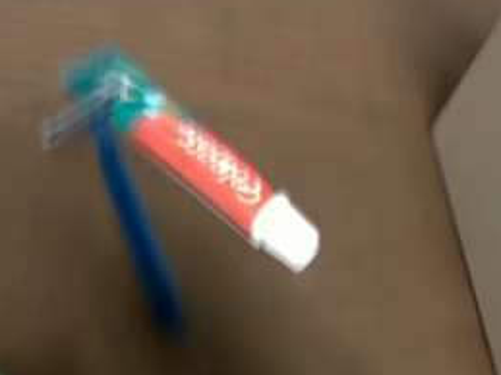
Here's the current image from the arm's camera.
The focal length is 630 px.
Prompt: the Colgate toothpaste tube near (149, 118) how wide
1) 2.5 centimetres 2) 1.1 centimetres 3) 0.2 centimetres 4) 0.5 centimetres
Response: 1) 2.5 centimetres

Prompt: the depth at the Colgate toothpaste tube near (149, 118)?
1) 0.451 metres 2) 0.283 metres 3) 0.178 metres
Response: 2) 0.283 metres

